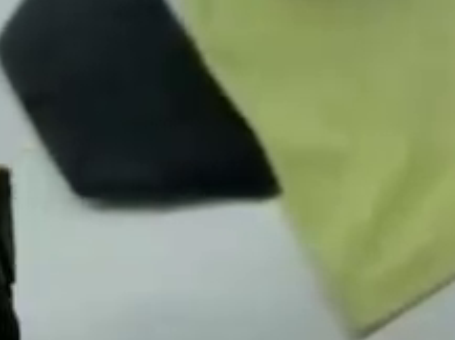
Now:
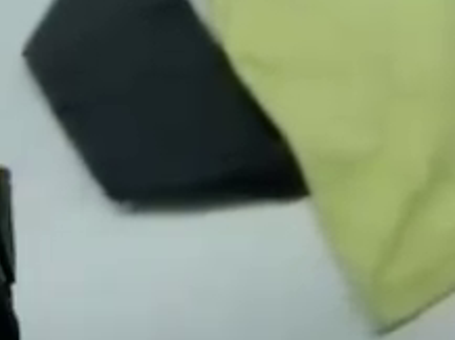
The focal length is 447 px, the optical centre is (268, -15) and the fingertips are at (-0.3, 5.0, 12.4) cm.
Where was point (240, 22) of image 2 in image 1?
[212, 16]
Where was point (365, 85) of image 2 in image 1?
[339, 81]
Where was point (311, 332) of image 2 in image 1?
[288, 332]
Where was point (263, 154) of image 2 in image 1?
[233, 151]
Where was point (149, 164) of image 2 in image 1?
[119, 160]
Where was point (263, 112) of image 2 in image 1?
[234, 108]
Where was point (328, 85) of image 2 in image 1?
[300, 80]
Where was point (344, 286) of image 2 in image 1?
[319, 287]
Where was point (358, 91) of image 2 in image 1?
[331, 87]
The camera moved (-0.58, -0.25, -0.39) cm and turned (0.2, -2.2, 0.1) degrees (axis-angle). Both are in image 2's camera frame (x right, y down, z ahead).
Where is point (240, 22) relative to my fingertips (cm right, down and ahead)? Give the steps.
Same point in image 1: (212, 16)
Lens distortion: small
With the camera's turn undone = (212, 16) rotated by (-0.2, 2.2, -0.1) degrees = (229, 18)
Disparity in x = 229 - 240 = -11 px
Pixels from centre = 229 - 268 = -39 px
Depth = (focal length · move right - pixels from centre · move ahead) / disparity = (447 · (-0.58) - (-39) · (-0.39)) / (-11) = (-259.26 - 15.21) / (-11) = -274.47 / (-11) = 25.0 cm
Right of the camera = (x - centre x) · depth / focal length = (240 - 268) · 25.0 / 447 = -1.6 cm
Down from the camera = (y - centre y) · depth / focal length = (22 - (-15)) · 25.0 / 447 = 2.1 cm
Offset = (right, down, depth) - fingertips = (-1.6, 2.1, 25.0) - (-0.3, 5.0, 12.4) = (-1.3, -2.9, 12.6) cm
Between the fingers? no
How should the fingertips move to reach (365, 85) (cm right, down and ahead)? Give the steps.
Same point in image 1: (339, 81)
Lens distortion: small
With the camera's turn undone = (339, 81) rotated by (-0.2, 2.2, -0.1) degrees = (357, 83)
Disparity in x = 357 - 365 = -8 px, too small to triangulate
Depth by eye ≈ 22.3 cm
Right of the camera ≈ 5.0 cm
Down from the camera ≈ 5.1 cm
Offset = (right, down, depth) - fingertips = (5.0, 5.1, 22.3) - (-0.3, 5.0, 12.4) = (5.3, 0.1, 9.9) cm
Between the fingers? no
